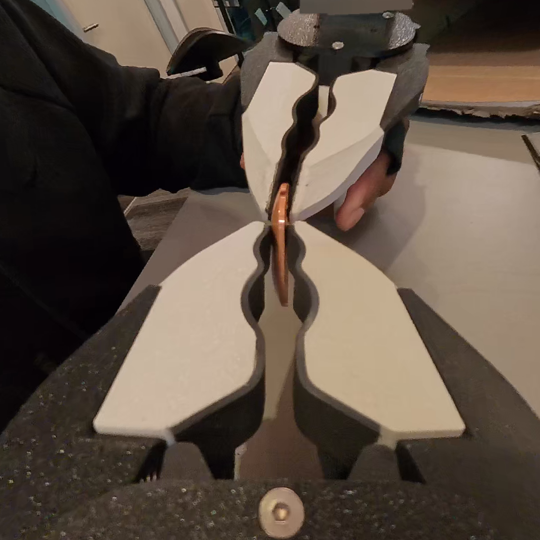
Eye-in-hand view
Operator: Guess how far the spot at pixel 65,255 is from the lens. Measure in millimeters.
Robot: About 282 millimetres
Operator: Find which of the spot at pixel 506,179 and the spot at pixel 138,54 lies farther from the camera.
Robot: The spot at pixel 138,54
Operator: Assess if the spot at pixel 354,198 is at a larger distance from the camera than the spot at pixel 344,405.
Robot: Yes
